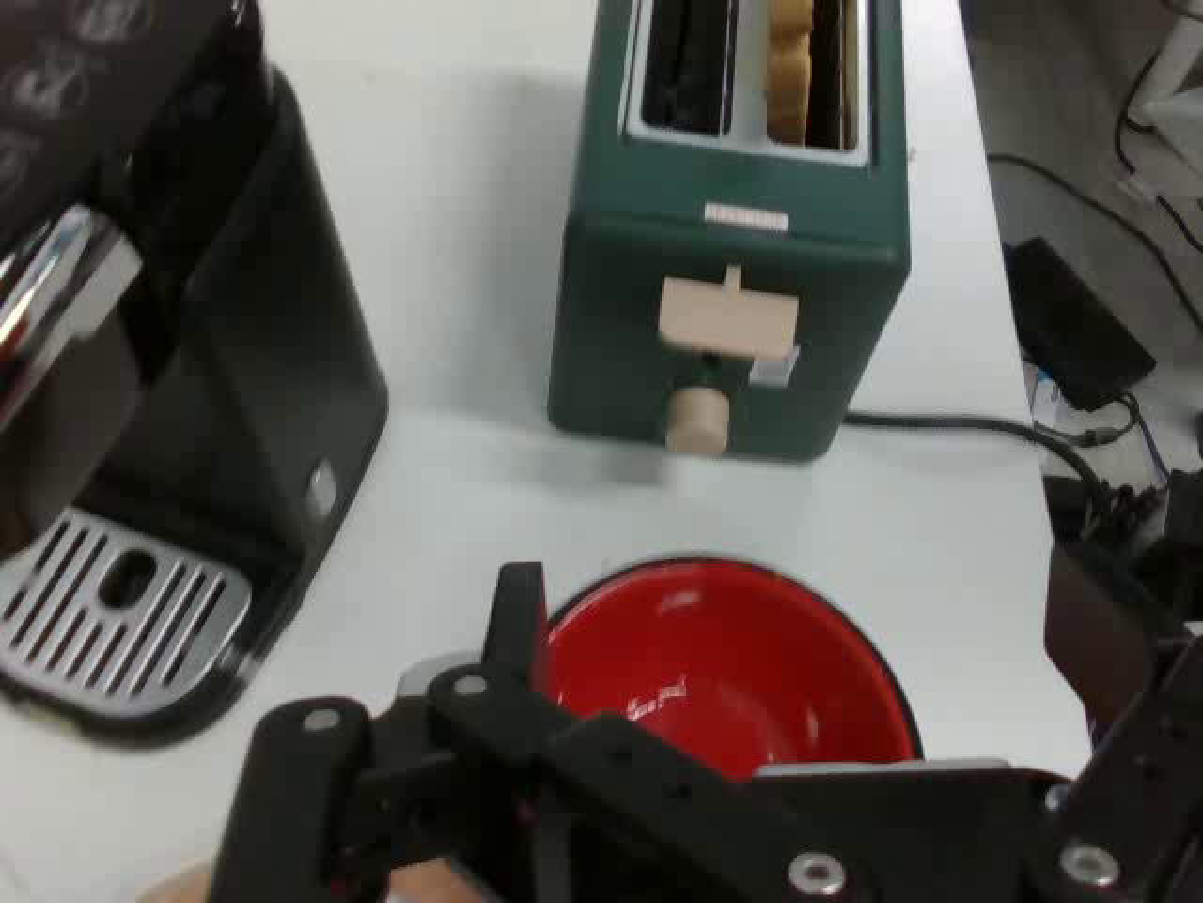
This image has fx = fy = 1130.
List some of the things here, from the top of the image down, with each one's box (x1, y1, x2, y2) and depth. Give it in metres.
- black coffee machine: [0, 0, 387, 743], 0.378 m
- green toaster: [549, 0, 910, 461], 0.407 m
- bread slice: [767, 0, 814, 145], 0.440 m
- black power adapter: [1006, 239, 1156, 412], 1.278 m
- red bowl: [549, 559, 921, 779], 0.469 m

